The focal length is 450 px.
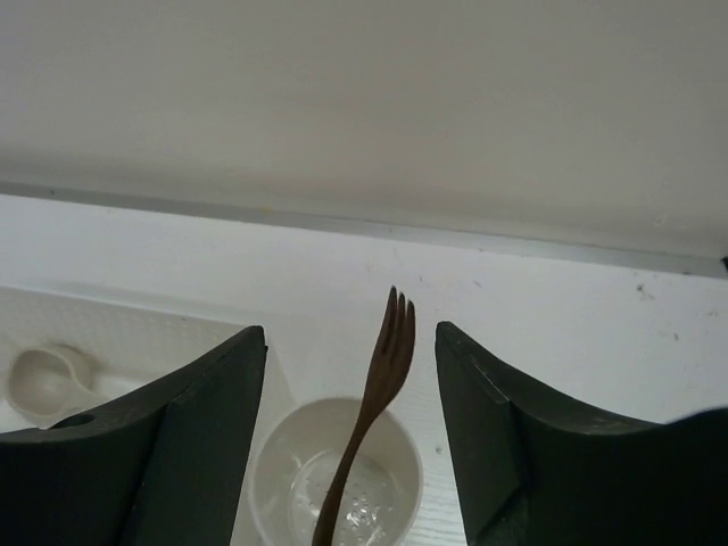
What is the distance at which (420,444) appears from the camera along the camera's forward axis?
28.7cm

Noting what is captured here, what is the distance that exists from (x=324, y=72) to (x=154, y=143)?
0.577 ft

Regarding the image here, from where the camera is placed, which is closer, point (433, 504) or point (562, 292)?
point (433, 504)

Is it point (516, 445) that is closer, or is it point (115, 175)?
point (516, 445)

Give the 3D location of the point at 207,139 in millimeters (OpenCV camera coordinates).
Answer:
(-133, -114, 374)

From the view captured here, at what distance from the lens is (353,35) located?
28.6 centimetres

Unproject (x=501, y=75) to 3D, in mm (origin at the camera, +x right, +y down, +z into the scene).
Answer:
(89, -132, 294)

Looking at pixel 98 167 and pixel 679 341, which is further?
pixel 98 167

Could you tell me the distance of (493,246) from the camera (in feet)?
1.279

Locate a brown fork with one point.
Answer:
[385,364]

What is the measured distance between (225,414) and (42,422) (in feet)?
0.811

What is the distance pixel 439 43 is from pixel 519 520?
0.928 feet

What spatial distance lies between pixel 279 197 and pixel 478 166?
0.181m

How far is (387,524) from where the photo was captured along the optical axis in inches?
9.74

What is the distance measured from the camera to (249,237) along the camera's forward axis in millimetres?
392

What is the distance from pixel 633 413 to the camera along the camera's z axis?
298 mm

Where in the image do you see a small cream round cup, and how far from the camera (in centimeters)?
(264, 449), 20.6 centimeters

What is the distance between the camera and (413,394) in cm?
30.6

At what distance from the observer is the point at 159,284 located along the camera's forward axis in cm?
36.2

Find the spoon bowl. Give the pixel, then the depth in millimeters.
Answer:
(40, 381), 284 millimeters
